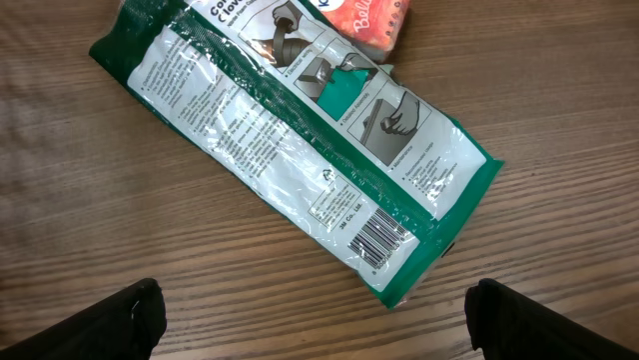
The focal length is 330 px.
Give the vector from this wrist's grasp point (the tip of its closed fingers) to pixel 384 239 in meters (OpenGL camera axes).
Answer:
(0.047, -0.008, -0.137)

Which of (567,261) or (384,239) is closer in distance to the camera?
(384,239)

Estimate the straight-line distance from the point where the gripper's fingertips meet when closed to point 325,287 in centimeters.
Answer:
17.0

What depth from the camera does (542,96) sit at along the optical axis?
0.29m

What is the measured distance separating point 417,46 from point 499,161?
12.0 centimetres

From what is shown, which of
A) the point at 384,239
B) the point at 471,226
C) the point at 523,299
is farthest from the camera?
the point at 471,226

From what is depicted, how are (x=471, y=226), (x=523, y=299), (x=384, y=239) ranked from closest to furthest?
1. (x=523, y=299)
2. (x=384, y=239)
3. (x=471, y=226)

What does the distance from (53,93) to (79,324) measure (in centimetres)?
24.6

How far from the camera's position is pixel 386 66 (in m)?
0.27

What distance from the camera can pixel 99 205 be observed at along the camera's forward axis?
237 mm

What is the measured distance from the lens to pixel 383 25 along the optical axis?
24.7 centimetres

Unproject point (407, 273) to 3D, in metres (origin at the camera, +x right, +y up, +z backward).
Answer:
(0.064, -0.068, -0.238)

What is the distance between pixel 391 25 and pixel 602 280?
0.971 feet

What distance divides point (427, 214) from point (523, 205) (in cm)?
11.5

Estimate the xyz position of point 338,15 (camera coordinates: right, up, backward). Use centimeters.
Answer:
(1.4, 12.4, -24.2)

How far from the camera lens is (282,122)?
8.54 inches

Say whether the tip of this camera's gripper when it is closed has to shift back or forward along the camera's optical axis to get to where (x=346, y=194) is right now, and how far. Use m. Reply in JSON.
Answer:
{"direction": "forward", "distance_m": 0.131}

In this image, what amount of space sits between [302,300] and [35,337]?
0.21 metres

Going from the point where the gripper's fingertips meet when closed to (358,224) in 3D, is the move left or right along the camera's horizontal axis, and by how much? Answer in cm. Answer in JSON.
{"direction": "right", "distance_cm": 2.8}

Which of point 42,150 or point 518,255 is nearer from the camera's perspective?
point 42,150

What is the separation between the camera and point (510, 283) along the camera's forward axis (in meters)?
0.28

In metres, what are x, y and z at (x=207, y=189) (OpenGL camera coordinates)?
(-0.087, -0.007, -0.249)

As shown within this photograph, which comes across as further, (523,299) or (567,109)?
(567,109)

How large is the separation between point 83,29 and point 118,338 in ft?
0.86

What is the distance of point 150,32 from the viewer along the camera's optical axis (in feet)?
0.71

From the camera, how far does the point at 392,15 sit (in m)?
0.25

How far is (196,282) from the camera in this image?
0.24 meters
